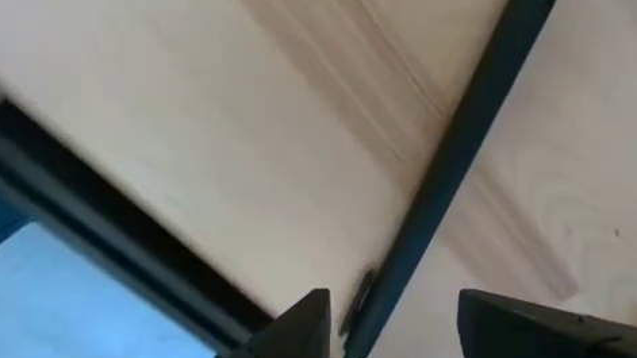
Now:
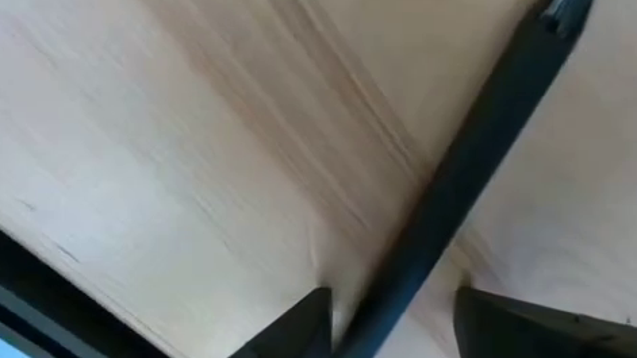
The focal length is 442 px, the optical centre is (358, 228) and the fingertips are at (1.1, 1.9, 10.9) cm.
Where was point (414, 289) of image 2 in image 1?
[441, 215]
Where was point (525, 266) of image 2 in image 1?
[529, 186]
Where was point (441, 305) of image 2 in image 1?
[465, 221]
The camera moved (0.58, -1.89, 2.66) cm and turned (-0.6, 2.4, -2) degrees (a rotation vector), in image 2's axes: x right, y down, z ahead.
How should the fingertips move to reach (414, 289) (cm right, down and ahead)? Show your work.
Match in image 1: (441, 215)
Lens distortion: small
With the camera's turn undone = (441, 215) rotated by (0.6, -2.4, 2) degrees = (422, 213)
Disparity in y = 213 - 289 = -76 px
Pixels from centre = 213 - 228 = -15 px
Depth = (focal length * move down - pixels from centre * move ahead) / disparity = (442 * (-1.89) - (-15) * 2.66) / (-76) = (-835.38 - (-39.9)) / (-76) = -795.48 / (-76) = 10.5 cm
Right of the camera = (x - centre x) * depth / focal length = (414 - 358) * 10.5 / 442 = 1.3 cm
Down from the camera = (y - centre y) * depth / focal length = (289 - 228) * 10.5 / 442 = 1.4 cm
Offset = (right, down, depth) - fingertips = (1.3, 1.4, 10.5) - (1.1, 1.9, 10.9) = (0.2, -0.5, -0.4) cm
Between the fingers? yes
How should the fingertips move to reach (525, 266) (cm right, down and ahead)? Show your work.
Match in image 1: (529, 186)
Lens distortion: small
With the camera's turn undone = (529, 186) rotated by (0.6, -2.4, 2) degrees = (510, 188)
Disparity in y = 188 - 266 = -78 px
Pixels from centre = 188 - 228 = -40 px
Depth = (focal length * move down - pixels from centre * move ahead) / disparity = (442 * (-1.89) - (-40) * 2.66) / (-78) = (-835.38 - (-106.4)) / (-78) = -728.98 / (-78) = 9.3 cm
Right of the camera = (x - centre x) * depth / focal length = (525 - 358) * 9.3 / 442 = 3.5 cm
Down from the camera = (y - centre y) * depth / focal length = (266 - 228) * 9.3 / 442 = 0.8 cm
Offset = (right, down, depth) - fingertips = (3.5, 0.8, 9.3) - (1.1, 1.9, 10.9) = (2.4, -1.1, -1.6) cm
Between the fingers? maybe
